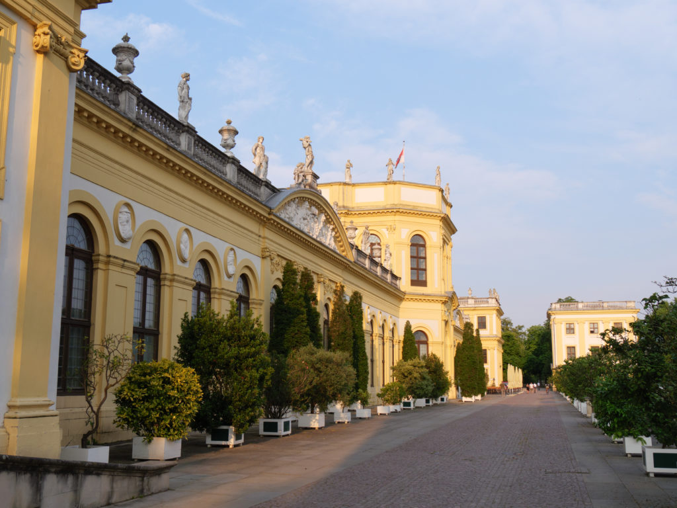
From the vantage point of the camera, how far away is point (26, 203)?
9609 mm

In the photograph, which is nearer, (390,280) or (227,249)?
(227,249)

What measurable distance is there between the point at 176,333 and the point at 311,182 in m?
13.3

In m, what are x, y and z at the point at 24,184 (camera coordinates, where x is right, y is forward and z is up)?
(-4.49, 9.64, 0.99)

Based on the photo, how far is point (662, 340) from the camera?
10625 mm

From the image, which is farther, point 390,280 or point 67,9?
point 390,280

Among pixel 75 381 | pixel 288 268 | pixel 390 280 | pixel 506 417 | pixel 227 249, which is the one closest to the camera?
pixel 75 381

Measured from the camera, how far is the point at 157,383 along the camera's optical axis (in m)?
12.2

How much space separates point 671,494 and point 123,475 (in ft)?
26.5

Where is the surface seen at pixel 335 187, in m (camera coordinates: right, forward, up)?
(-0.22, 49.72, 4.91)

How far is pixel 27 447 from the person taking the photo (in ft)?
29.9

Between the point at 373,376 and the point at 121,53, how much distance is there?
2676cm

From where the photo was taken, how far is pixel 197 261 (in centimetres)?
1967

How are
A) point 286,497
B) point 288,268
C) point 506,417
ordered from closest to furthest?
point 286,497, point 288,268, point 506,417

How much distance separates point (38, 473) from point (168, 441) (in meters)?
4.74

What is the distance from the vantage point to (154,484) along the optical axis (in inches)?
391

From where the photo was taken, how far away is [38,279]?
969 centimetres

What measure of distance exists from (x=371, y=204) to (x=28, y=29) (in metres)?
40.0

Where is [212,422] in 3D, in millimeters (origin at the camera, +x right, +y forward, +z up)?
(-2869, 15336, -3832)

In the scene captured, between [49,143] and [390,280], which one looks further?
[390,280]

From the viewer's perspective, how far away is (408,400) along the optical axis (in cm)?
3681

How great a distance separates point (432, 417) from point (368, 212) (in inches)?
872

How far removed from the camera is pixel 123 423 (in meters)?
12.3
